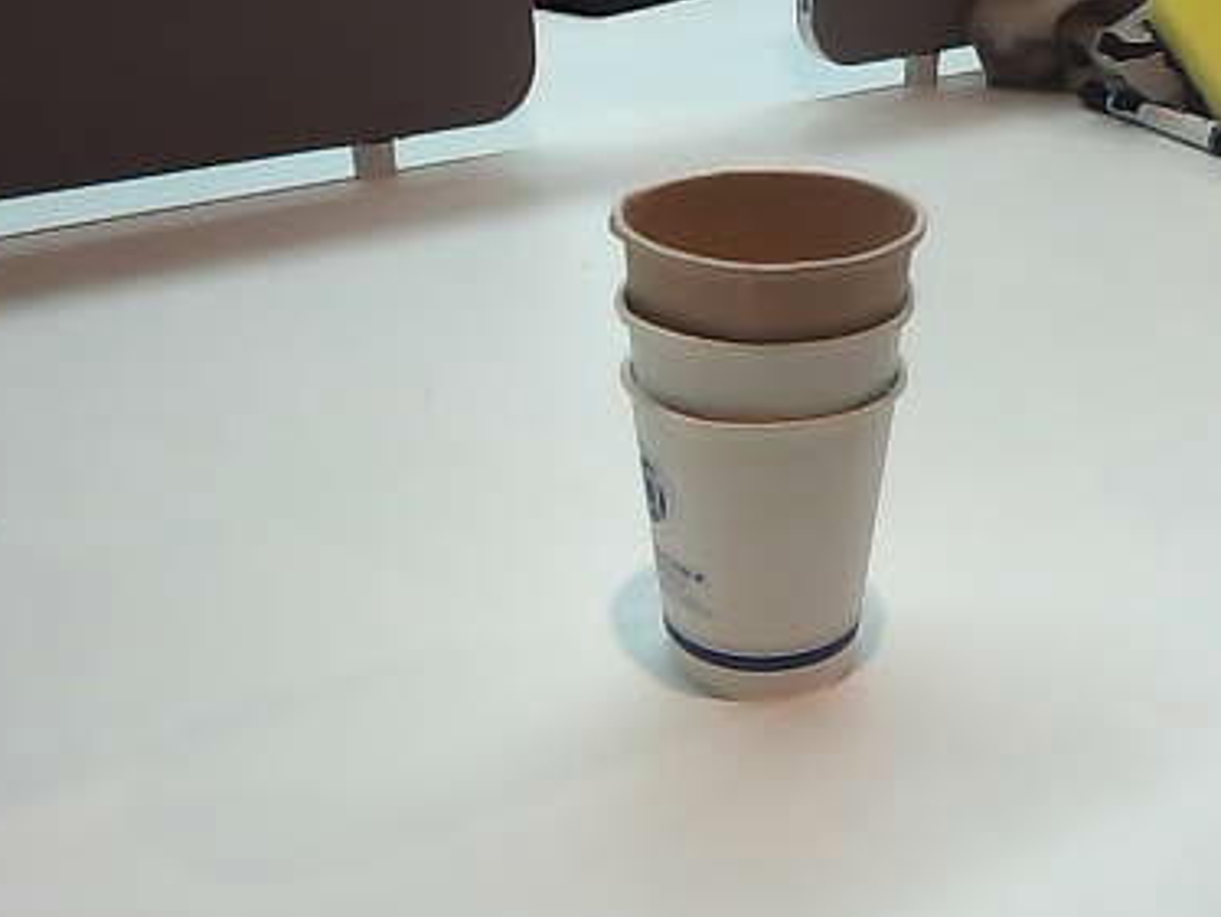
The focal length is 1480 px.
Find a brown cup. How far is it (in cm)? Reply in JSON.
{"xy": [798, 230], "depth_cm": 38.5}
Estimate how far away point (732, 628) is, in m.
0.384
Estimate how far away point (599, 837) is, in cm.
34.9
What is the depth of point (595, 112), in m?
0.971
